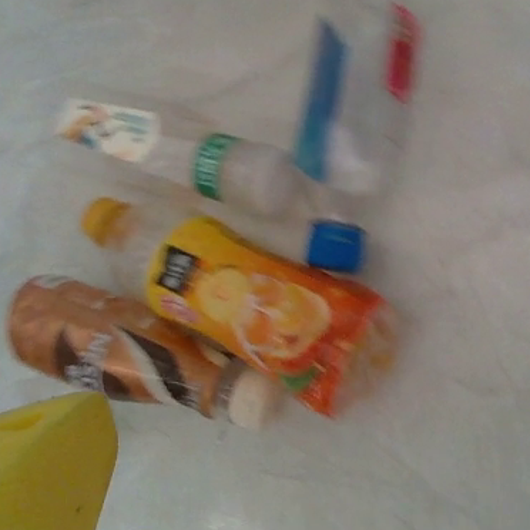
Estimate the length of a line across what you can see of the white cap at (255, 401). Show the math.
True span ≈ 2.6 cm
Endpoints: (232, 392), (276, 410)
Span in the image = √((276 - 232)² + (410 - 392)²) = 48 px
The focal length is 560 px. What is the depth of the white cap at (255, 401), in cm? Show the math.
Depth = focal length · true span / span in the image = 560 · 2.6 / 48 = 30.3 cm
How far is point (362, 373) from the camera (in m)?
0.271
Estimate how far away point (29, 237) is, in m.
0.418
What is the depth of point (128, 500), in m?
0.337
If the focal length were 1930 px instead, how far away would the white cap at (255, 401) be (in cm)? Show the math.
Depth = focal length · true span / span in the image = 1930 · 2.6 / 48 = 104.5 cm
